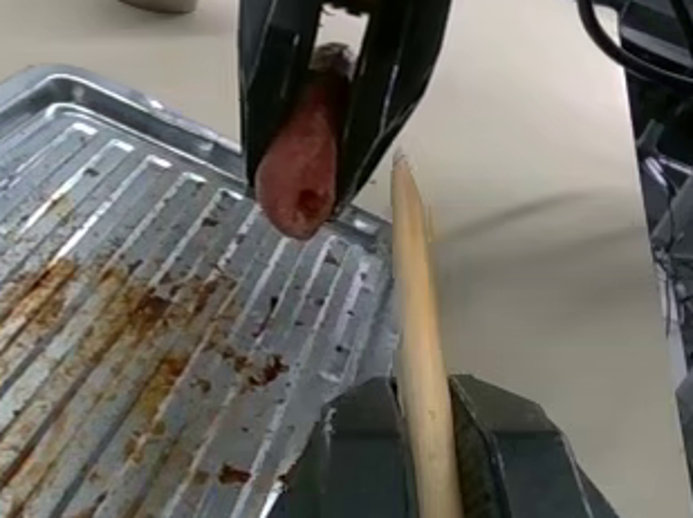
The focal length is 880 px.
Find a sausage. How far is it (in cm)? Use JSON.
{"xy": [301, 149], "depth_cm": 18.4}
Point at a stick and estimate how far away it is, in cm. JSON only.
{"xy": [429, 483], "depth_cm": 8.2}
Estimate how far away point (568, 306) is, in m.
0.32
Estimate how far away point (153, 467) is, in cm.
19.3
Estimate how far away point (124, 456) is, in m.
0.19
